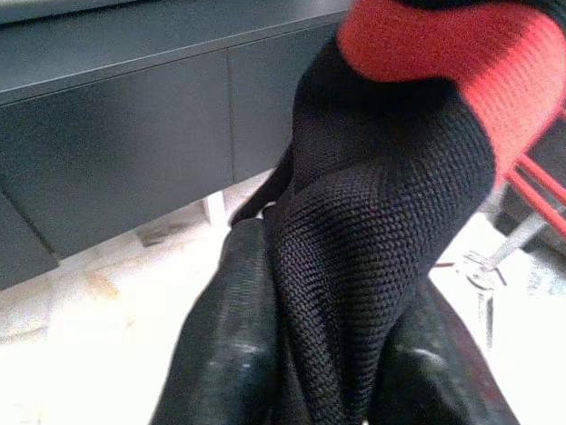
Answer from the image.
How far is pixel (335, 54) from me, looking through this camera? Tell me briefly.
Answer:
Close to 7.8 cm.
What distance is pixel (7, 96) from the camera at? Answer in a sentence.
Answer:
It's about 43.8 cm away.
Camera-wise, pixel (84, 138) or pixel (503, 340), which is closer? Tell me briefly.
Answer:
Pixel (84, 138), it seems.
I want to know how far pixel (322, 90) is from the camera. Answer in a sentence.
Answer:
The depth is 8.5 cm.
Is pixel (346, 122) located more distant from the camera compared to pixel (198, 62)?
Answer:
no
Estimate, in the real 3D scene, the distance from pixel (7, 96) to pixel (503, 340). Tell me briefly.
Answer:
About 105.3 cm.
